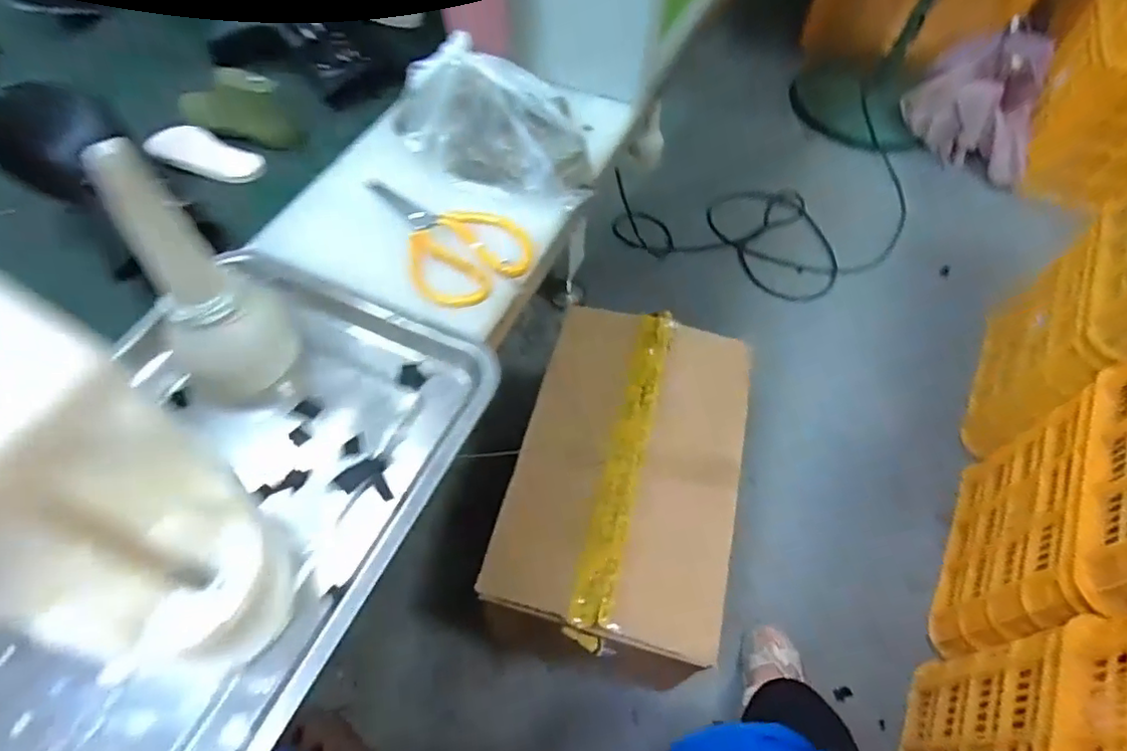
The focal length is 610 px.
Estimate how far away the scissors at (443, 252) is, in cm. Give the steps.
Opposite edges: (366, 187), (530, 236)
Actual size across the line of sight ~ 15.7 cm
Size in the image = sqrt((530 - 366)**2 + (236 - 187)**2) = 171 px
Depth = focal length * actual size / size in the image = 610 * 15.7 / 171 = 56.0 cm
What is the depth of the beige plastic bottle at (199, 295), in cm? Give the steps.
Opposite edges: (119, 137), (252, 402)
Actual size across the line of sight ~ 20.5 cm
Size in the image = sqrt((252 - 119)**2 + (402 - 137)**2) = 297 px
Depth = focal length * actual size / size in the image = 610 * 20.5 / 297 = 42.1 cm
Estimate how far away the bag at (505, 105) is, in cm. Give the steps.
Opposite edges: (408, 70), (591, 180)
Actual size across the line of sight ~ 20.5 cm
Size in the image = sqrt((591 - 408)**2 + (180 - 70)**2) = 214 px
Depth = focal length * actual size / size in the image = 610 * 20.5 / 214 = 58.4 cm
